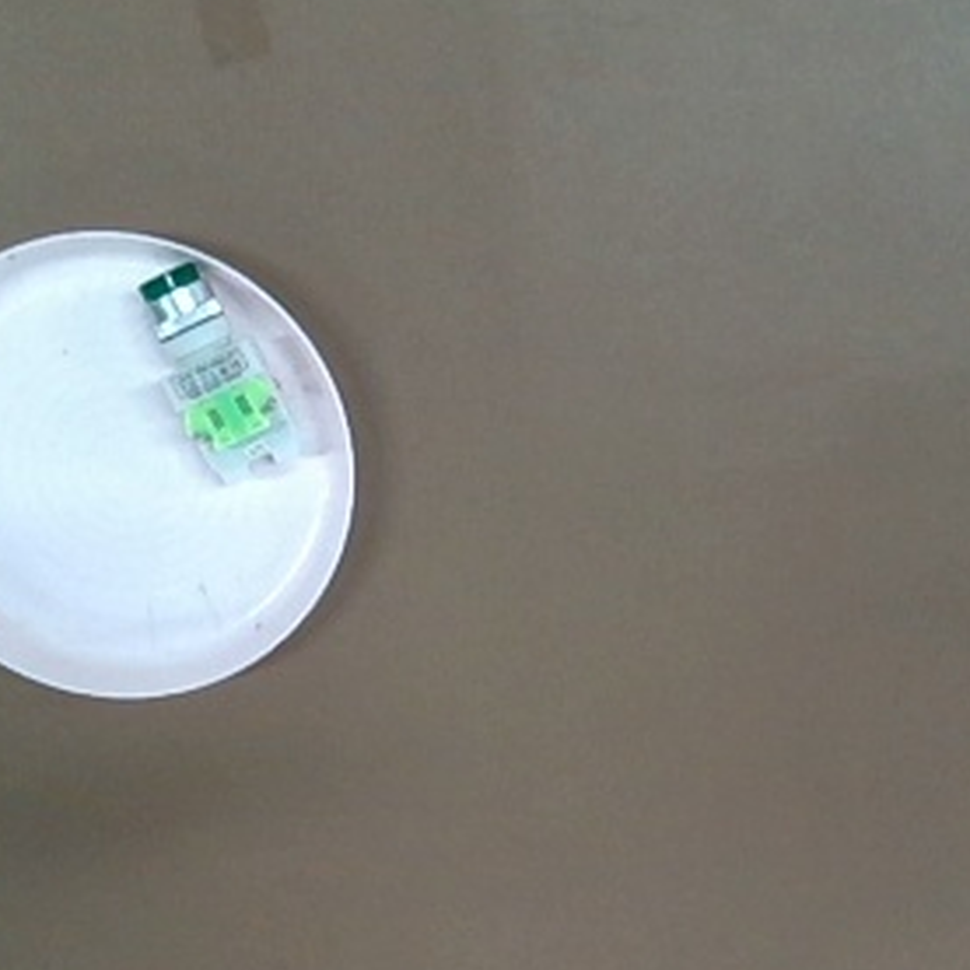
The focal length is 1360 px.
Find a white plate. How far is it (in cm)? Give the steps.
Position in the image: (57, 509)
Edges: (113, 232), (113, 695)
Apparent span = 695 - 232 = 463 px
Real span ≈ 18.5 cm
Depth = focal length · real span / apparent span = 1360 · 18.5 / 463 = 54.3 cm
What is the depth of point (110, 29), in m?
0.508
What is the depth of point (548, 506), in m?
0.570
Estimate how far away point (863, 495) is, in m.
0.580
